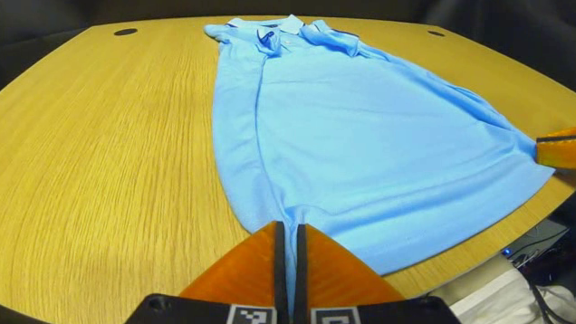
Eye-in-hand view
What's nearer the camera in this picture, point 144,118 or the wooden table at 79,143? Answer in a sentence. Answer: In the depth comparison of point 144,118 and the wooden table at 79,143, the closer one is the wooden table at 79,143.
What's nearer the camera in this picture, the light blue polo shirt at 350,134 or point 491,31? Answer in a sentence. Answer: In the depth comparison of the light blue polo shirt at 350,134 and point 491,31, the closer one is the light blue polo shirt at 350,134.
What's nearer the camera in this picture, point 175,67 or point 523,138? Answer in a sentence. Answer: In the depth comparison of point 175,67 and point 523,138, the closer one is point 523,138.
